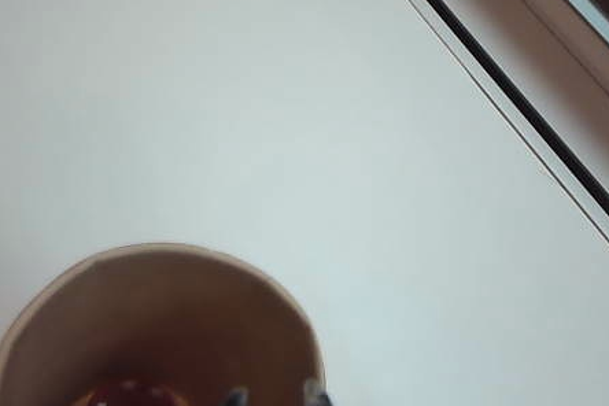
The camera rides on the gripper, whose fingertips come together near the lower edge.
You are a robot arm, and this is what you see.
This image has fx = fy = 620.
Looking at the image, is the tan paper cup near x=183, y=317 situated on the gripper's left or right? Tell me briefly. Hmm, left.
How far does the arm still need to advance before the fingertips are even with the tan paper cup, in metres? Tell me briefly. Still 0.068 meters.
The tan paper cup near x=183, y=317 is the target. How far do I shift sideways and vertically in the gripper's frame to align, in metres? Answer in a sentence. It's 0.037 meters to the left and 0.055 meters down in the gripper's frame.
